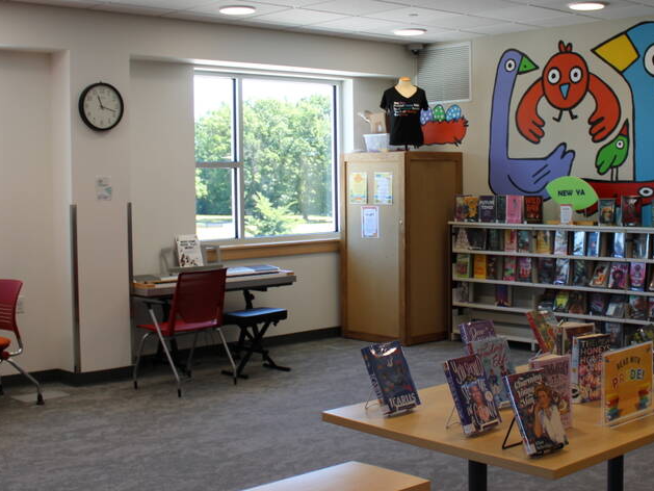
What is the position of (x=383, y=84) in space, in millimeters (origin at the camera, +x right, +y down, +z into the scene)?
(555, -1582, 9531)

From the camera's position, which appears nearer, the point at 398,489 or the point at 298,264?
the point at 398,489

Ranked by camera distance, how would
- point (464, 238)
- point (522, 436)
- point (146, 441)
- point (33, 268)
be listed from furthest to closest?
point (464, 238) > point (33, 268) > point (146, 441) > point (522, 436)

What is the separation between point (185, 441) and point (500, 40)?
487cm

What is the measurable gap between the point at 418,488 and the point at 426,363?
187 inches

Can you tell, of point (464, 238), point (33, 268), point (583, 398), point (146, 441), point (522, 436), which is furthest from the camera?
point (464, 238)

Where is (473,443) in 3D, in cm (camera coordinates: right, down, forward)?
(45, 61, 295)

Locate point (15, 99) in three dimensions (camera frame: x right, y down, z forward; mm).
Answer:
(-2267, -1065, 7235)

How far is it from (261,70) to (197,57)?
878 millimetres

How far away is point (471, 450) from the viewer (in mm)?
2882

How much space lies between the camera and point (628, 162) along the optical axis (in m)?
7.87

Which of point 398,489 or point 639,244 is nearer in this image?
point 398,489

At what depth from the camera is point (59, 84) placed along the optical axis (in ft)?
24.0

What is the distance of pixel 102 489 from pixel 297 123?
4.88 m

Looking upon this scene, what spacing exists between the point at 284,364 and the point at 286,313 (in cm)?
45

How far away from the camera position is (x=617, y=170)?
7957mm

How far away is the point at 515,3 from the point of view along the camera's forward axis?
23.3ft

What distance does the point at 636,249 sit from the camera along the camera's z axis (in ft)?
25.0

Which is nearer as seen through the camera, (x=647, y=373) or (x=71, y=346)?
(x=647, y=373)

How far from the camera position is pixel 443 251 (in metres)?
8.95

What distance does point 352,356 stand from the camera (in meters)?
8.26

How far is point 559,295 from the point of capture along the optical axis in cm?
824

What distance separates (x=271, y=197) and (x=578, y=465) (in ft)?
21.1
